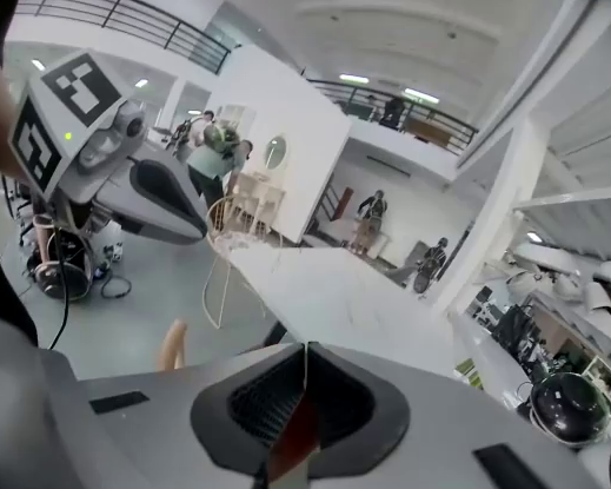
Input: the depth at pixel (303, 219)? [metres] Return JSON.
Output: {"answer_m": 2.71}
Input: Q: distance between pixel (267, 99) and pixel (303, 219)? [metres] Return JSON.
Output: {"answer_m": 2.31}
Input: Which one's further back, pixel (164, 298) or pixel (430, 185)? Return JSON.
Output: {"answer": "pixel (430, 185)"}
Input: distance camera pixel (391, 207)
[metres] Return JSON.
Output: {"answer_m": 4.30}
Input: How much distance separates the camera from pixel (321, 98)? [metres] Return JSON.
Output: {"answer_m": 2.30}
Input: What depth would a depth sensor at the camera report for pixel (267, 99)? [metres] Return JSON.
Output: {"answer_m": 2.69}
